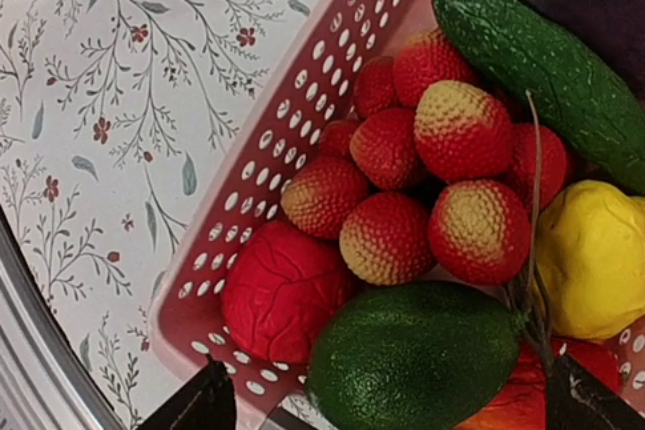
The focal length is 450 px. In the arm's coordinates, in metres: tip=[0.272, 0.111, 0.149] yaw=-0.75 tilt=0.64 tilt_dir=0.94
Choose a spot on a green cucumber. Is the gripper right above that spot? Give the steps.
Green cucumber: pixel (523, 51)
Spot straight below the gripper: (401, 336)
Offset right in the image ≈ 0.051 m
Offset up in the image ≈ 0.105 m
Image right, in the arm's axes = (cos(yaw), sin(yaw)) = (cos(-0.75), sin(-0.75)) = (0.732, -0.682)
Image up, in the arm's axes = (-sin(yaw), cos(yaw)) = (0.682, 0.732)
Move = offset right · image right + offset up · image up = 0.051 · (0.732, -0.682) + 0.105 · (0.682, 0.732) = (0.109, 0.042) m
New position = tip + move = (0.272, 0.111) + (0.109, 0.042) = (0.381, 0.153) m
Length of the move = √(0.109² + 0.042²) = 0.117 m
Lined up (within 0.02 m)? 0.117 ≥ 0.02, so no
